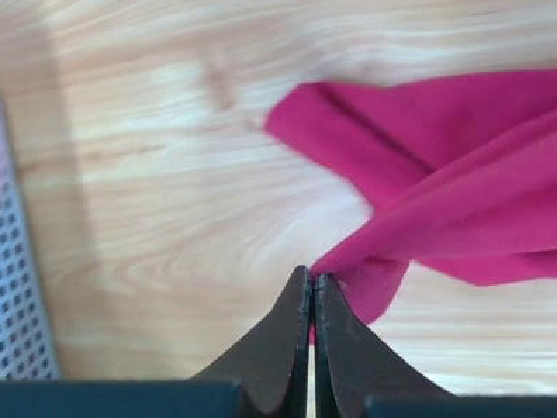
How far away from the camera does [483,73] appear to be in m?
0.283

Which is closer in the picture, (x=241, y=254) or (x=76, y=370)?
(x=241, y=254)

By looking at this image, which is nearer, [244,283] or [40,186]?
[244,283]

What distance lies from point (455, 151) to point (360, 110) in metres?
0.057

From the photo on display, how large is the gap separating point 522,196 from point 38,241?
0.325 m

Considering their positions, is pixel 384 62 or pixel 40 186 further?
pixel 40 186

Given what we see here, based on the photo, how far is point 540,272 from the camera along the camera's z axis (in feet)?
0.944

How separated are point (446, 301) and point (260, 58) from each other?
0.180 metres

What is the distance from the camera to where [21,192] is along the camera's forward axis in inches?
15.67

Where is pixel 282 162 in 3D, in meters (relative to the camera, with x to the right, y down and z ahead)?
(0.003, -0.028, 0.333)

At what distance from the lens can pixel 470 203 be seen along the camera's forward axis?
0.251 meters

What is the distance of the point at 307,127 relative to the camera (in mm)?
315

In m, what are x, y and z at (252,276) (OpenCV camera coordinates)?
(-0.016, 0.043, 0.354)

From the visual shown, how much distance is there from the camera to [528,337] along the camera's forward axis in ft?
1.001

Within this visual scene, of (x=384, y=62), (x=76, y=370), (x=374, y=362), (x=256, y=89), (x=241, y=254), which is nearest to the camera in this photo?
(x=374, y=362)

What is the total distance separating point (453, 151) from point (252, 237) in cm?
13.5

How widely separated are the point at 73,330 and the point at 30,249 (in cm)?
6.6

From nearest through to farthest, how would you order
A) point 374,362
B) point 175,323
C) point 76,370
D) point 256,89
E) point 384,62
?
point 374,362
point 384,62
point 256,89
point 175,323
point 76,370

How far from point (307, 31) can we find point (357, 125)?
0.062 meters

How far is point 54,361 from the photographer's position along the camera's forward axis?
16.14 inches

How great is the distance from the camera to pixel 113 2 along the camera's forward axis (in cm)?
34.7

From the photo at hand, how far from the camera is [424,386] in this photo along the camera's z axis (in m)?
0.076

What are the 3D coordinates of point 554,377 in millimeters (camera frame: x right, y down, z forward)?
(160, 98, 305)
